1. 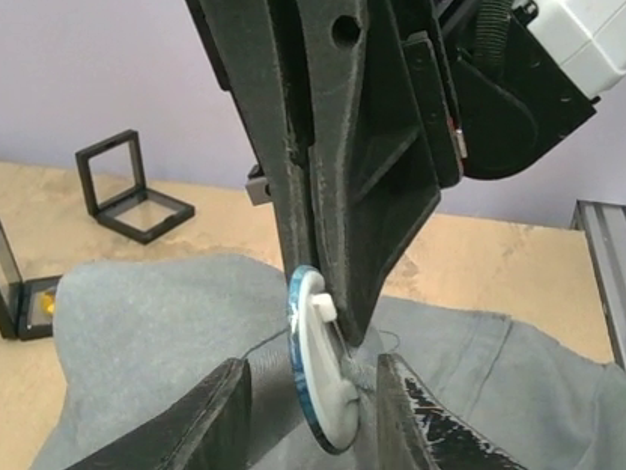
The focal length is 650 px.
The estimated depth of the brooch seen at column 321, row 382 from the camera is 13.8 centimeters.
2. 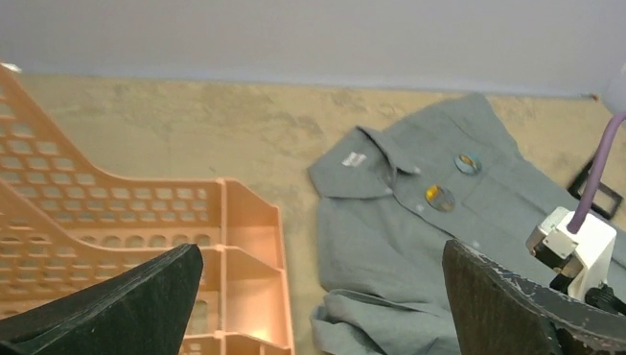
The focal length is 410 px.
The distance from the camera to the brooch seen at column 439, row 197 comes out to 58.3 centimeters.
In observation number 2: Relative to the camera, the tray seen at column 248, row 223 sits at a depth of 48.6 centimeters.
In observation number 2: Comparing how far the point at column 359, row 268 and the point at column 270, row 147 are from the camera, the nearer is the point at column 359, row 268.
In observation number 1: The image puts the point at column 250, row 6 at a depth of 18.0 centimeters.
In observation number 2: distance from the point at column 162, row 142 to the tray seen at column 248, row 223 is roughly 18.5 centimeters
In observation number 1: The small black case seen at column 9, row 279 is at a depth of 52.0 centimeters.
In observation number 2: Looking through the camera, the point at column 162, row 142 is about 57.2 centimeters away.
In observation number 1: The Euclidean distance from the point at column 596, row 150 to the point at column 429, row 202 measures 51.2 centimeters.
